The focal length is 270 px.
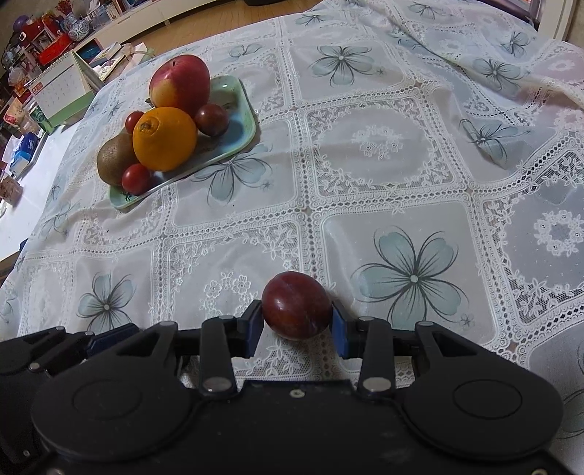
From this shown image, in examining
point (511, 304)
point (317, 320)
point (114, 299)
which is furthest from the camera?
point (114, 299)

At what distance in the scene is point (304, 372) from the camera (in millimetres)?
165

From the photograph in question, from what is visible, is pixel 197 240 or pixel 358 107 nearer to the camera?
pixel 197 240

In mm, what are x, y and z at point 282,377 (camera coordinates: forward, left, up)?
(166, 11, -92)

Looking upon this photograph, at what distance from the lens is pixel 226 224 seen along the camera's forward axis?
0.727ft

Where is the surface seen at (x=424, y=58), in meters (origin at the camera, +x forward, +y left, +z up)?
(0.300, -0.181, 0.264)

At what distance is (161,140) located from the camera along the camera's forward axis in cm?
21.9

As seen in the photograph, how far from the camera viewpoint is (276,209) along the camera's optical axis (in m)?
0.215

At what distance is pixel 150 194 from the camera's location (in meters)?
0.253

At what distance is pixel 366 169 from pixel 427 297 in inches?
4.44

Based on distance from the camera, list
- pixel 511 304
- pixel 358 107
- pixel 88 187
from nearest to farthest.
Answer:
pixel 511 304 → pixel 358 107 → pixel 88 187

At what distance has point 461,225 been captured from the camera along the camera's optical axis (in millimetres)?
184

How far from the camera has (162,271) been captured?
8.49 inches

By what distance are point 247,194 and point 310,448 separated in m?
0.209

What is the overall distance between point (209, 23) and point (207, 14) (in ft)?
1.095

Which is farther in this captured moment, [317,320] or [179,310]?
[179,310]

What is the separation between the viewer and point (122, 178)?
243mm

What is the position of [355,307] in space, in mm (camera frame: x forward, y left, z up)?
(173, -37, -44)

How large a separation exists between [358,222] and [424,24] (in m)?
0.410

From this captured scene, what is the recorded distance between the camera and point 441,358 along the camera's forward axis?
0.062 metres

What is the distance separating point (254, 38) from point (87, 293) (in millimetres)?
466

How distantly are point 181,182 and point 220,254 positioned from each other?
0.097 meters

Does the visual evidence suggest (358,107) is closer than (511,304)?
No
